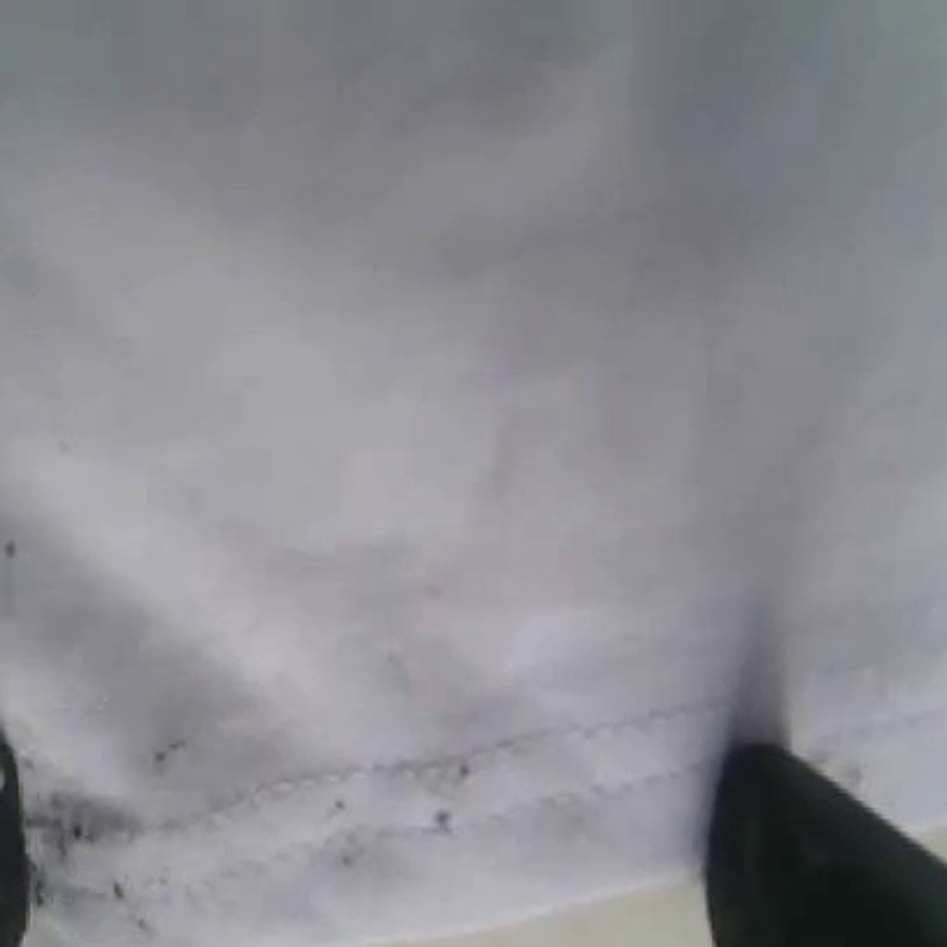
Question: Report fingertip-to-hem @ (408, 801) range. [metres] Digits only.
Answer: 0.005

